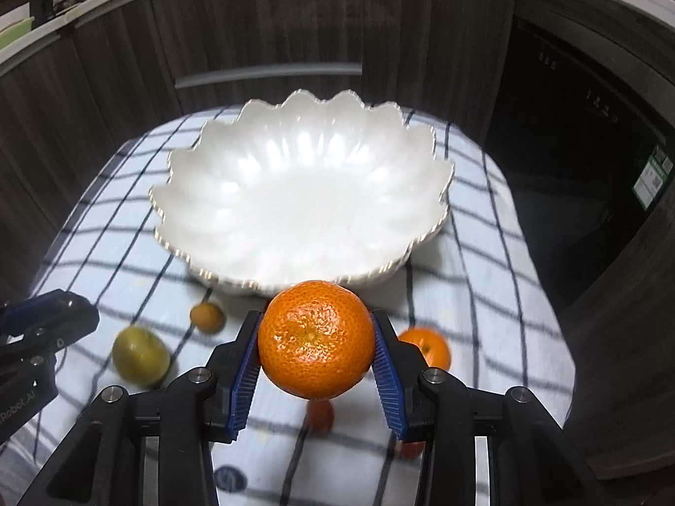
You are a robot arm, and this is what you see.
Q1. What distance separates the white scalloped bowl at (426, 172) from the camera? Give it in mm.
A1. Its depth is about 275 millimetres.

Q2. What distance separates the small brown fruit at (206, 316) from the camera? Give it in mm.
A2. Its depth is about 225 millimetres.

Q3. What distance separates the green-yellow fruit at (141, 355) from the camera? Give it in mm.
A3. Its depth is about 182 millimetres.

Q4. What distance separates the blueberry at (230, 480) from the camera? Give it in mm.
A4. Its depth is about 147 millimetres.

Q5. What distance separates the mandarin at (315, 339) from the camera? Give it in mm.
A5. Its depth is about 92 millimetres.

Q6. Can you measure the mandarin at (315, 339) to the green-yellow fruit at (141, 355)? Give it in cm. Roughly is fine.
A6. Just about 16 centimetres.

